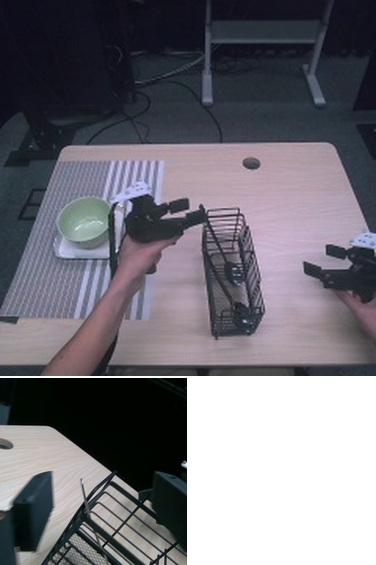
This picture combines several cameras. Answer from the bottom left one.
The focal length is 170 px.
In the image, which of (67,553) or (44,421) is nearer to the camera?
(67,553)

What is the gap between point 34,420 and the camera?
1.548m

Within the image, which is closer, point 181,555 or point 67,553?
point 67,553

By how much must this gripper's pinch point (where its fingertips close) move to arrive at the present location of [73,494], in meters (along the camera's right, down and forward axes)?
(-0.049, 0.043, 0.248)

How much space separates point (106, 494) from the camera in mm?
427

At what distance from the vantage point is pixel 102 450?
56.80 inches

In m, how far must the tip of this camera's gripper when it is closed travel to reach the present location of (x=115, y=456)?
1.307

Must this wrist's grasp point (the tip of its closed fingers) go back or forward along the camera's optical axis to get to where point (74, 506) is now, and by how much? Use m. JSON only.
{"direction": "forward", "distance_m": 0.221}

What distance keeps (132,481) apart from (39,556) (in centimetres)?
122.8

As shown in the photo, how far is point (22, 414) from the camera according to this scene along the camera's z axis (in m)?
1.432

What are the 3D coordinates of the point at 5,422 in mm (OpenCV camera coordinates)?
(-984, -541, 1827)

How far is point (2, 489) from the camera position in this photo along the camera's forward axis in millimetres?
275

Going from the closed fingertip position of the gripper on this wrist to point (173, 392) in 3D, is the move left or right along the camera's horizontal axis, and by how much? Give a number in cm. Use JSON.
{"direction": "right", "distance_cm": 49.1}

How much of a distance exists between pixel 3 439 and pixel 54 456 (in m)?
0.128

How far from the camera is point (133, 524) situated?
1.253 feet

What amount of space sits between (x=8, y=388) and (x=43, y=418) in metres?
0.981

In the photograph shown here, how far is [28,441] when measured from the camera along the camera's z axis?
17.57 inches

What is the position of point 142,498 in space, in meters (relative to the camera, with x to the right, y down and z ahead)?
(0.106, 0.059, 0.374)

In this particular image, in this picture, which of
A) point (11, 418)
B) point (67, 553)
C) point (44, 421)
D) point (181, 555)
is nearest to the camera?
point (67, 553)

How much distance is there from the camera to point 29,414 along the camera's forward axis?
1.477m

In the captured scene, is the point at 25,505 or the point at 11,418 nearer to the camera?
the point at 25,505

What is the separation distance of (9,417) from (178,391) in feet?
4.162

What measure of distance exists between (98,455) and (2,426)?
1.072 m

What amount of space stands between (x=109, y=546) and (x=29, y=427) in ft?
1.362

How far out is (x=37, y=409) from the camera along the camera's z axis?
149.7 centimetres

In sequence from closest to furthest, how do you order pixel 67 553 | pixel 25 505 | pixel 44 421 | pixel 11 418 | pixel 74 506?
pixel 25 505, pixel 67 553, pixel 74 506, pixel 11 418, pixel 44 421

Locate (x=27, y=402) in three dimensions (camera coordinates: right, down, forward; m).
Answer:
(-0.558, -0.583, 1.398)
